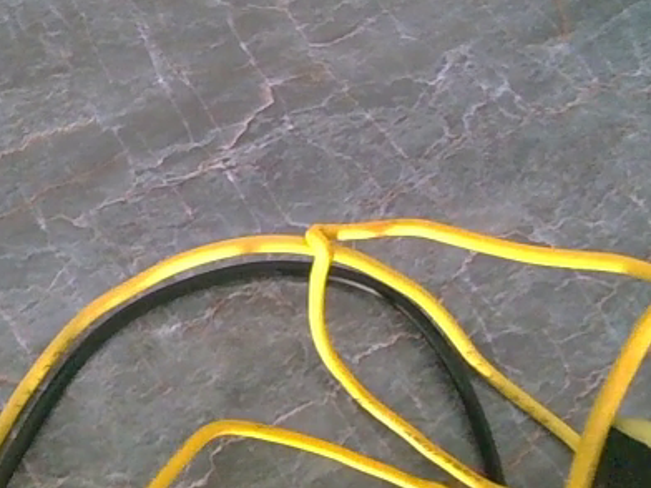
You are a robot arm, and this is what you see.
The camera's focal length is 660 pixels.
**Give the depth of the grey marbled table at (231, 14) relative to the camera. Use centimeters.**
Around 15.6 cm

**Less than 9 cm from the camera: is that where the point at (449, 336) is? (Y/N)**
N

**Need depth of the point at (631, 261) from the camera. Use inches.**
Around 6.0 in

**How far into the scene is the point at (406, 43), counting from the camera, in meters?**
Around 0.162 m

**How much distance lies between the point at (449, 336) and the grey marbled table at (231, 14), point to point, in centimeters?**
Around 9.1 cm

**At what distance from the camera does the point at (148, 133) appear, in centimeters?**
Around 14.5 cm

